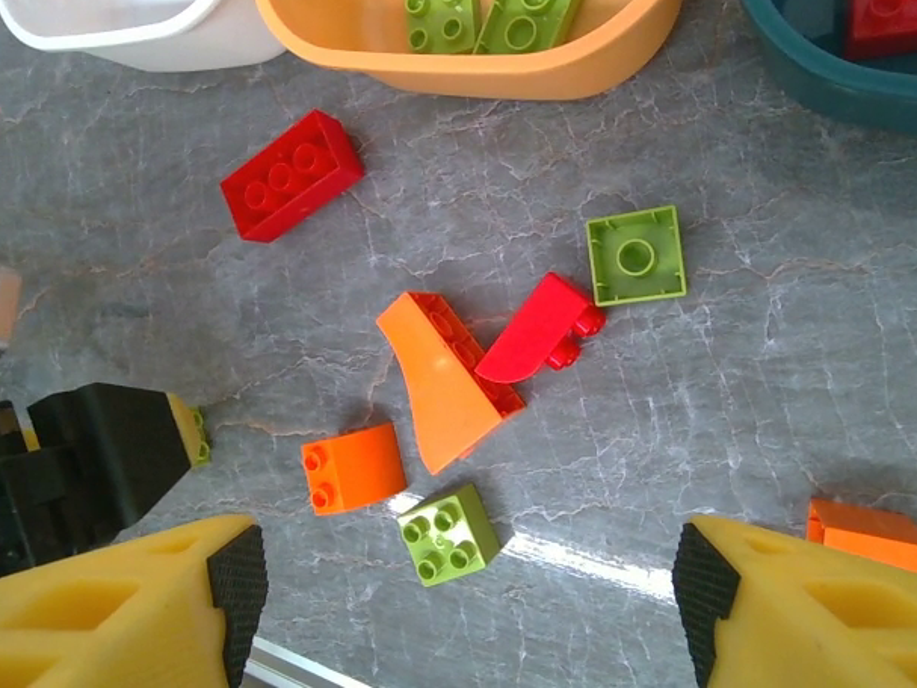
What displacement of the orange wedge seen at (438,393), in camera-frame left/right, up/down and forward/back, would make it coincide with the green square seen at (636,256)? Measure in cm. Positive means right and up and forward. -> 7.2, 5.2, -1.6
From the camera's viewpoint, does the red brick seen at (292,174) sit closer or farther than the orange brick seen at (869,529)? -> farther
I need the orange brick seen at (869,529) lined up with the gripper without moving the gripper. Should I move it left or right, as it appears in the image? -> left
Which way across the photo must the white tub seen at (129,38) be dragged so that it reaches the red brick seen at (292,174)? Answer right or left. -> right
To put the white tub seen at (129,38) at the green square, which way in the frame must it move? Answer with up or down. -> down
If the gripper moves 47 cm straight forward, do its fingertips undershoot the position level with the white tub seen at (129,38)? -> no
